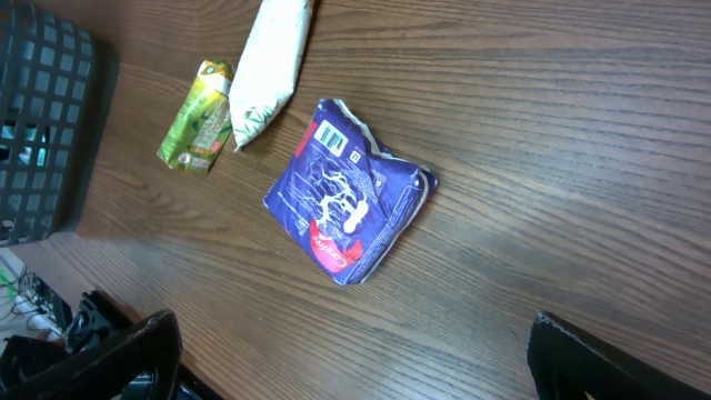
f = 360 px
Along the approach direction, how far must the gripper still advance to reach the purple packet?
211 mm.
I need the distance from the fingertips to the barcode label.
246 mm.
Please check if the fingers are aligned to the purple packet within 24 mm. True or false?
False.
